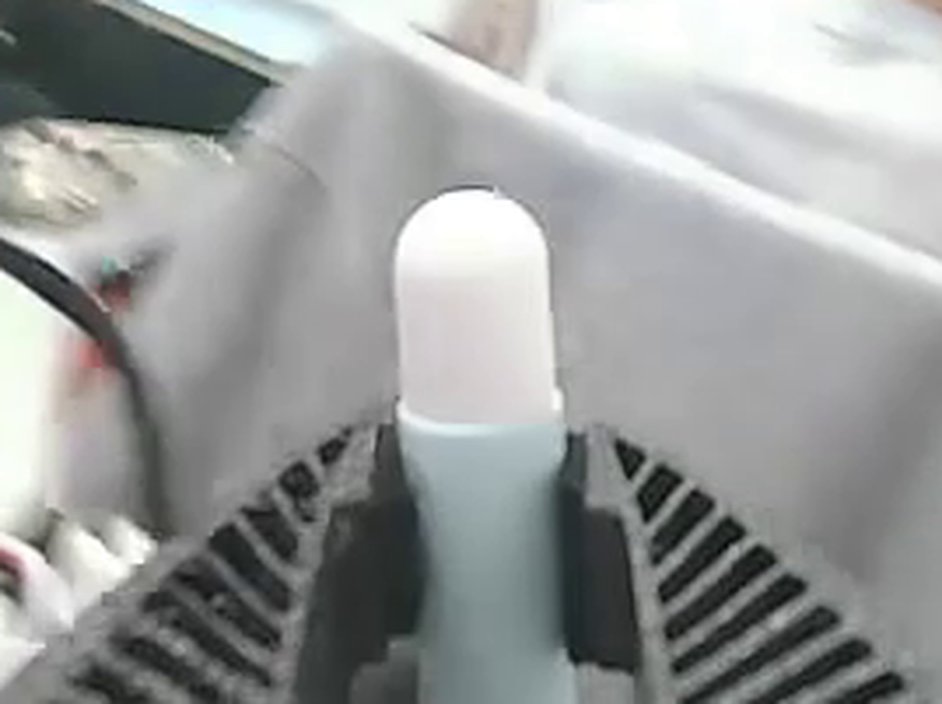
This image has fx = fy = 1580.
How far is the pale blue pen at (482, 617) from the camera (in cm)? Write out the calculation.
Actual span ≈ 1.1 cm
Edges: (420, 621), (557, 614)
Span in pixels = √((557 - 420)² + (621 - 614)²) = 137 px
Distance = focal length · actual span / span in pixels = 1580 · 1.1 / 137 = 12.7 cm
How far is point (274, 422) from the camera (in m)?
0.916
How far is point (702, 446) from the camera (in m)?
0.783
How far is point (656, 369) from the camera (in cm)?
79.8
